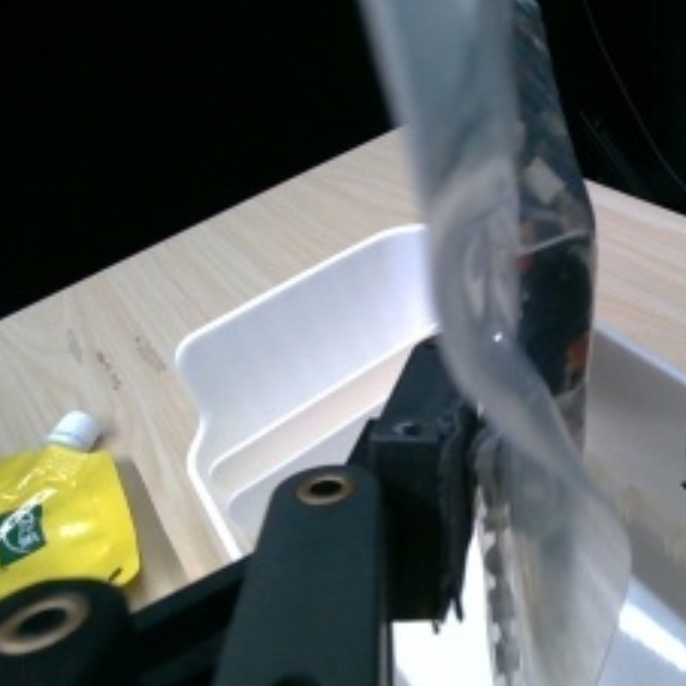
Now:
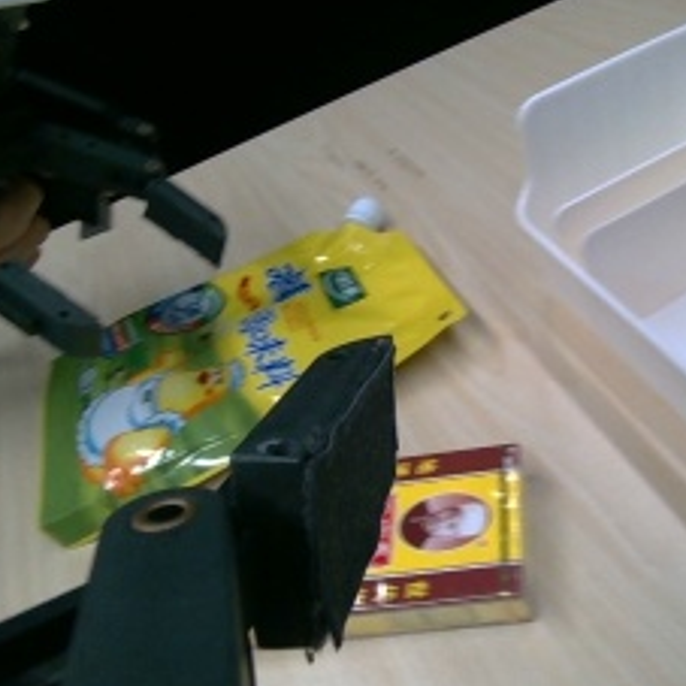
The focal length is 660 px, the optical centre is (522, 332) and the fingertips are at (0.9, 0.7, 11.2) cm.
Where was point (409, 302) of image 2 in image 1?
[88, 551]
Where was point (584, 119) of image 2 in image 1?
[262, 347]
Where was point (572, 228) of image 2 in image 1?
[233, 479]
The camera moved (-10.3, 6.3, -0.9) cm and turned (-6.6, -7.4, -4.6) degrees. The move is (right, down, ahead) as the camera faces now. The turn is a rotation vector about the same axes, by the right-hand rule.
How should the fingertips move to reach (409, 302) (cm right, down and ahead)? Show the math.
Same point in image 1: (88, 551)
Lens distortion: small
With the camera's turn undone = (88, 551) rotated by (6.6, 7.4, 4.6) degrees = (199, 429)
Parallax in x = 199 - 409 = -210 px
Pixels from centre = 199 - 522 = -323 px
Depth = (focal length * move right - pixels from centre * move ahead) / parallax = (660 * (-10.3) - (-323) * (-0.9)) / (-210) = (-6798 - 290.7) / (-210) = -7088.7 / (-210) = 33.8 cm
Right of the camera = (x - centre x) * depth / focal length = (409 - 522) * 33.8 / 660 = -5.8 cm
Down from the camera = (y - centre y) * depth / focal length = (302 - 332) * 33.8 / 660 = -1.5 cm
Offset = (right, down, depth) - fingertips = (-5.8, -1.5, 33.8) - (0.9, 0.7, 11.2) = (-6.7, -2.2, 22.6) cm
Between the fingers? no
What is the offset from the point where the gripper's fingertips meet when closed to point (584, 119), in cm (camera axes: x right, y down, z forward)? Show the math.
Same point in image 1: (262, 347)
Lens distortion: small
With the camera's turn undone = (262, 347) rotated by (6.6, 7.4, 4.6) degrees = (358, 255)
Parallax in x = 358 - 584 = -226 px
Pixels from centre = 358 - 522 = -164 px
Depth = (focal length * move right - pixels from centre * move ahead) / parallax = (660 * (-10.3) - (-164) * (-0.9)) / (-226) = (-6798 - 147.6) / (-226) = -6945.6 / (-226) = 30.7 cm
Right of the camera = (x - centre x) * depth / focal length = (584 - 522) * 30.7 / 660 = 2.9 cm
Down from the camera = (y - centre y) * depth / focal length = (119 - 332) * 30.7 / 660 = -9.9 cm
Offset = (right, down, depth) - fingertips = (2.9, -9.9, 30.7) - (0.9, 0.7, 11.2) = (2.0, -10.6, 19.5) cm
Between the fingers? no
